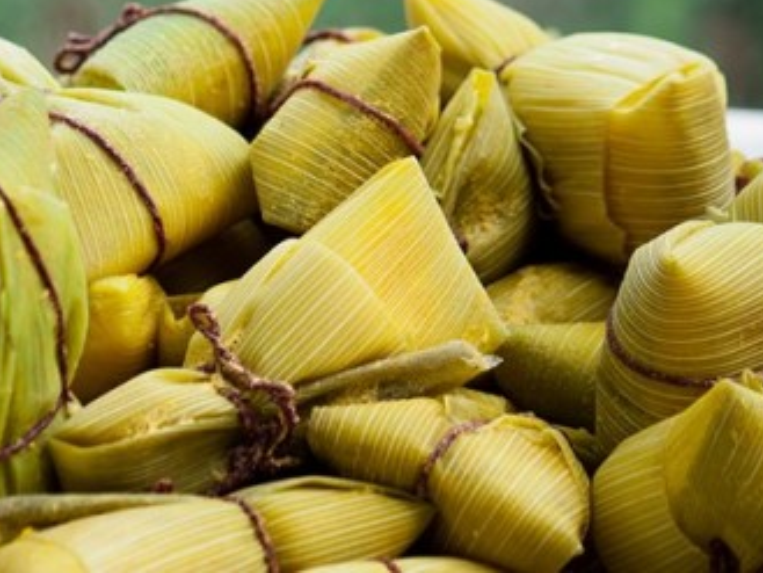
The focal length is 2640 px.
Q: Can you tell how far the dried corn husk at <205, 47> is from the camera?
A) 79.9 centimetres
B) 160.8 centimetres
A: A
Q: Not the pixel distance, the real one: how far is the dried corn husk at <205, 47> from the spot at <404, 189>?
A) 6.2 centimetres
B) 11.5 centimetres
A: B
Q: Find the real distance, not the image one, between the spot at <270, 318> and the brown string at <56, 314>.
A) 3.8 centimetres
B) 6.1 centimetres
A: B
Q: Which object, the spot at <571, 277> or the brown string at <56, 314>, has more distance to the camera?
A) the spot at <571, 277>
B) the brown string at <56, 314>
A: A
